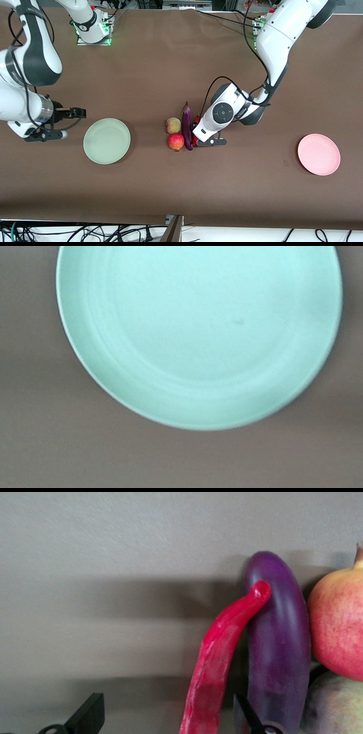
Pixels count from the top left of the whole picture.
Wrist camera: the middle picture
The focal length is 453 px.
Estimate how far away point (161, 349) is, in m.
0.39
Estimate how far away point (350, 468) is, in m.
0.42
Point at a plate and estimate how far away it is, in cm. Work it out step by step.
Position in the image: (198, 283)
Edges: (56, 286), (342, 286)
Apparent span = 342 - 56 = 286 px
Actual span ~ 22.6 cm
Distance = focal length * actual span / apparent span = 453 * 22.6 / 286 = 35.8 cm
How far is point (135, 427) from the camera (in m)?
0.43
